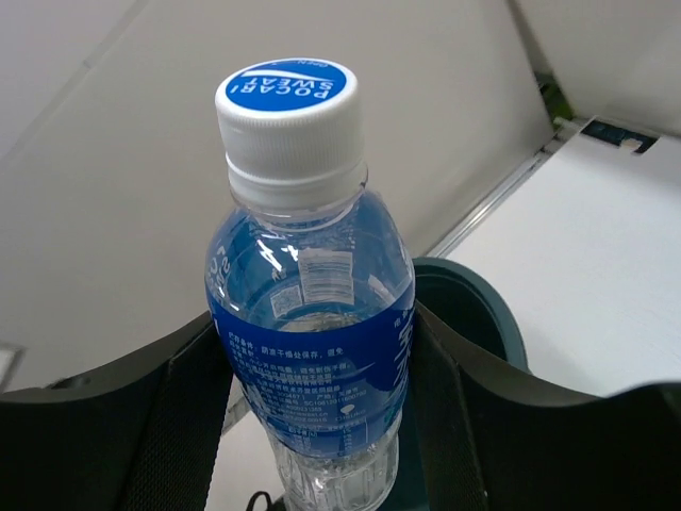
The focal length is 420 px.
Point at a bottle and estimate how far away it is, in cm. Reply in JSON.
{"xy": [314, 352], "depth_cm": 10.0}
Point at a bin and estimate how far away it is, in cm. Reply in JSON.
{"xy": [484, 313], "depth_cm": 33.5}
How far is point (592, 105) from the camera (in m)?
0.627
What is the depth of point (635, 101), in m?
0.552
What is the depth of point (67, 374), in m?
0.663
